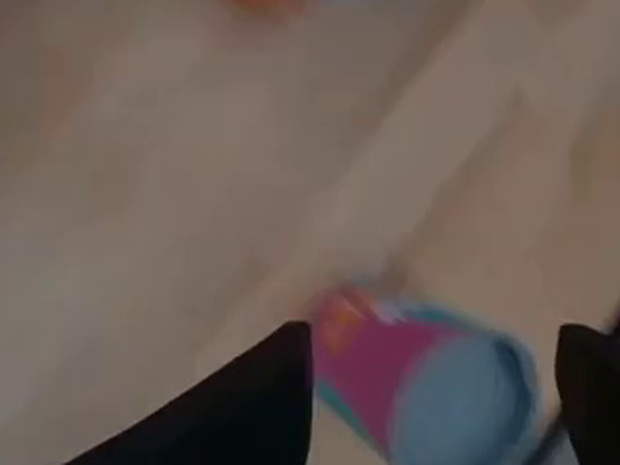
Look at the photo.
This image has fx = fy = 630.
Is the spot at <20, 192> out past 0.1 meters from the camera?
yes

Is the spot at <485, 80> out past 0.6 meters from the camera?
no

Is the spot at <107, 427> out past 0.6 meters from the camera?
no

